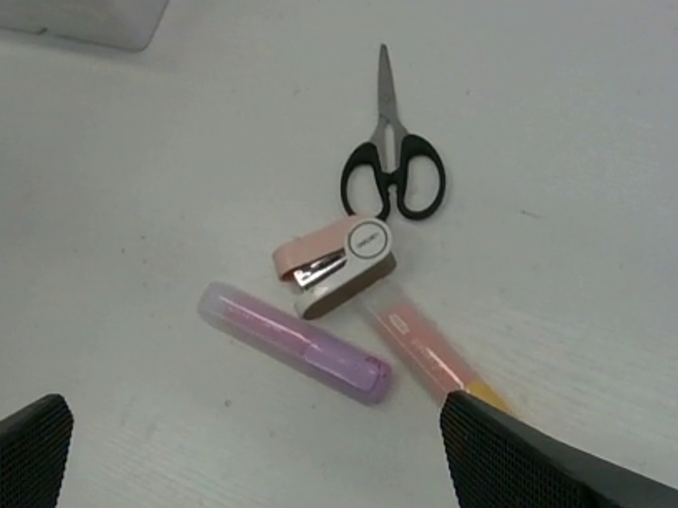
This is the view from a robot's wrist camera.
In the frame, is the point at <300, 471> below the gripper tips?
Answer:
Yes.
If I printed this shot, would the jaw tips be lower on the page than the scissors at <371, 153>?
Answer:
Yes.
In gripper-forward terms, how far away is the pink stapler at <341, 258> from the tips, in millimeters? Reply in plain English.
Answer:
In the gripper's forward direction, the gap from the tips to the pink stapler at <341, 258> measures 168 mm.
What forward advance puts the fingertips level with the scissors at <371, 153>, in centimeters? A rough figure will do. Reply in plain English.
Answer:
Ignoring sideways offset, the scissors at <371, 153> is ahead of the fingertips along the gripper's axis by 23 cm.
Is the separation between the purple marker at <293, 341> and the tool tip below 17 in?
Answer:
Yes
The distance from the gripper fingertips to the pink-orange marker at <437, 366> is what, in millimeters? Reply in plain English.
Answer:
From the end effector fingertips to the pink-orange marker at <437, 366> it is 203 mm.
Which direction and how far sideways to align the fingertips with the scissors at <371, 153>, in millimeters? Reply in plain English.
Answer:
The off-center distance of the scissors at <371, 153> from the gripper centerline is 65 mm to the right.
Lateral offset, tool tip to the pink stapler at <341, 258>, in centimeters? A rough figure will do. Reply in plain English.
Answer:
Compared with the fingertips, the pink stapler at <341, 258> sits off to the side by 4 cm to the right.
